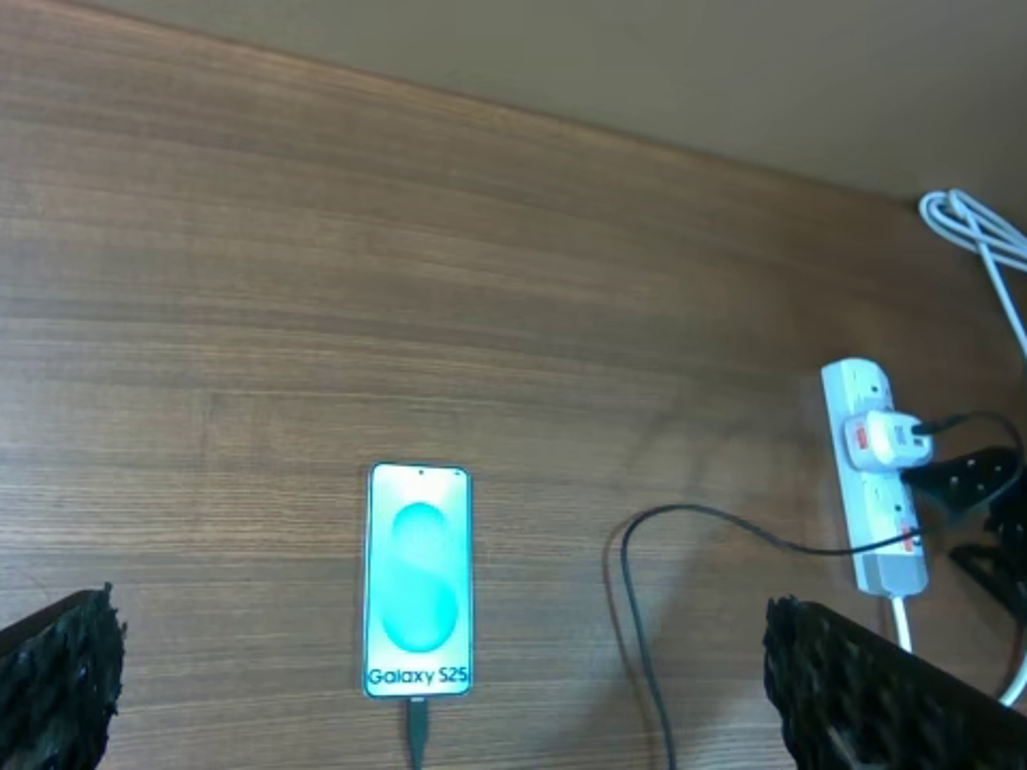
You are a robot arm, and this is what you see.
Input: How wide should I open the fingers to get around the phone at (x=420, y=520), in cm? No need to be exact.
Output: 7 centimetres
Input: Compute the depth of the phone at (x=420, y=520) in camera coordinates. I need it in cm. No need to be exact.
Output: 46 centimetres
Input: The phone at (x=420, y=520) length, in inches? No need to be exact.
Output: 6 inches
